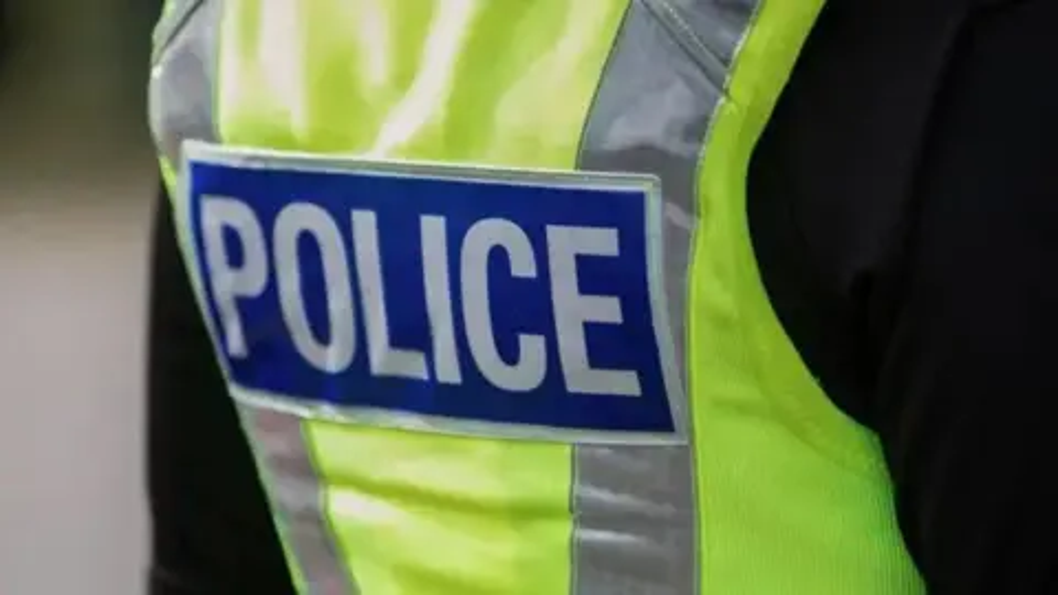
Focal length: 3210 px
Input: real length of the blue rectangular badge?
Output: 0.26 metres.
